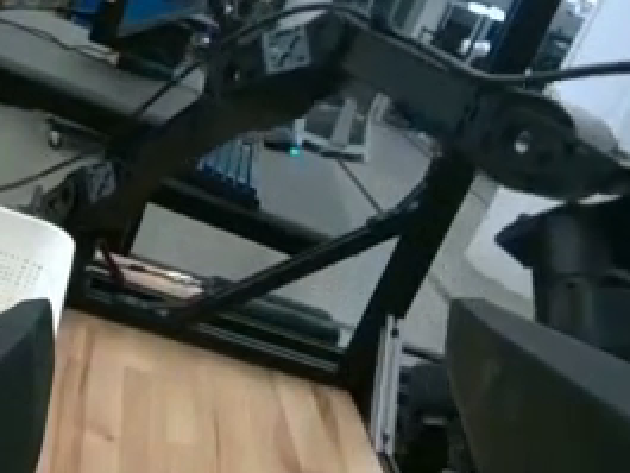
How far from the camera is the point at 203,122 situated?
656 mm

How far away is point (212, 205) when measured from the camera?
3.929ft

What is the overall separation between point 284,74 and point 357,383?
454mm

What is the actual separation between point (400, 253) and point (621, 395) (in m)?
0.799

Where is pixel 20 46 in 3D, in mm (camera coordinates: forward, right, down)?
(1206, -489, -316)

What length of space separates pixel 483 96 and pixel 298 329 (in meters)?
0.544

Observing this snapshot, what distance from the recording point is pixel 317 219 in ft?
4.235

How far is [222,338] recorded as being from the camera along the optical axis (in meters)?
0.870

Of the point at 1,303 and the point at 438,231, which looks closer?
the point at 1,303

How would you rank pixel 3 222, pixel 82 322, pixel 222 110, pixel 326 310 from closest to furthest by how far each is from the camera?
pixel 3 222 → pixel 222 110 → pixel 82 322 → pixel 326 310

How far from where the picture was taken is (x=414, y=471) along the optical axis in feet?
3.171

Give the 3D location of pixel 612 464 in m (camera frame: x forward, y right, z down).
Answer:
(0.079, 0.027, 0.021)

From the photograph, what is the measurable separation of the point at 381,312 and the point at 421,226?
4.33 inches

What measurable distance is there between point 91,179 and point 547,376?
71.7 centimetres

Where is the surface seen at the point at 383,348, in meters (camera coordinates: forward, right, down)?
(0.892, 0.072, 0.123)

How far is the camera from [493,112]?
463 mm

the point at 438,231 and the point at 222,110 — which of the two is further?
the point at 438,231

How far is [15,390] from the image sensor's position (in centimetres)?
8.3

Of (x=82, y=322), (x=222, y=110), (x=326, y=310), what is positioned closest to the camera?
(x=222, y=110)

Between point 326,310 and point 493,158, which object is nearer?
point 493,158

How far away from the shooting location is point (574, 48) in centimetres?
430.4

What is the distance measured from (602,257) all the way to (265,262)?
767mm

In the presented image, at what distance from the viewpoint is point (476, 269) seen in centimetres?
476.4
